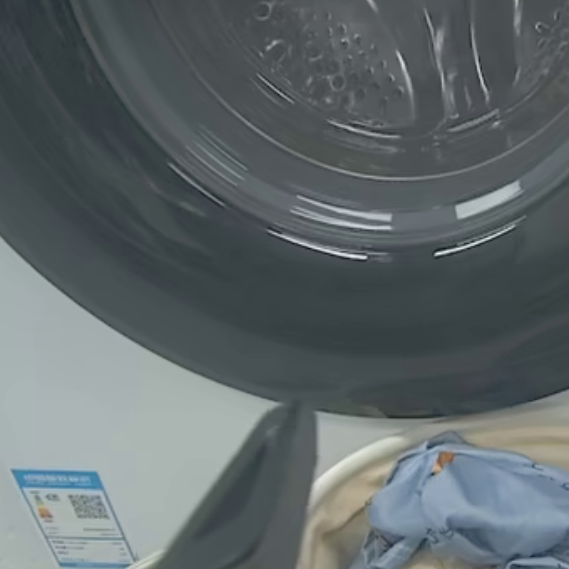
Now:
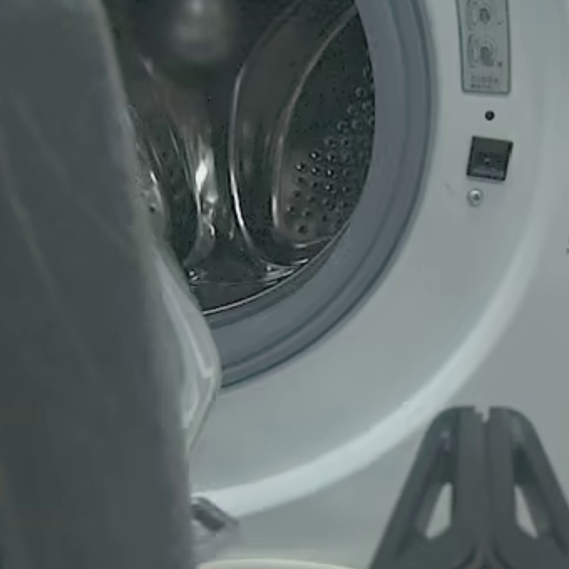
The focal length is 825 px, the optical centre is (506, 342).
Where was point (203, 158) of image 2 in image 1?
[440, 28]
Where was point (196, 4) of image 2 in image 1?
out of view
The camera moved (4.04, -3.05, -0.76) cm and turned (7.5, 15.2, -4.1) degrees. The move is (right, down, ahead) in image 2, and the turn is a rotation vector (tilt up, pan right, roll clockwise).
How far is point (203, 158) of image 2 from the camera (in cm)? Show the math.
Same point in image 1: (440, 28)
Lens distortion: small
Without the rotation = (440, 28) rotated by (-7.5, -15.2, 4.1) degrees = (237, 122)
Shift in y = 122 − 158 = -36 px
Pixels from centre = 122 − 342 = -220 px
Depth = (focal length × move down − pixels from centre × move ahead) ÷ shift = (825 × (-3.05) − (-220) × (-0.76)) ÷ (-36) = (-2516.25 − 167.2) ÷ (-36) = -2683.45 ÷ (-36) = 74.5 cm
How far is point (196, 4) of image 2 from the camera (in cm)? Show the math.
Same point in image 1: out of view, so can't triangulate
Depth by eye ≈ 67.2 cm
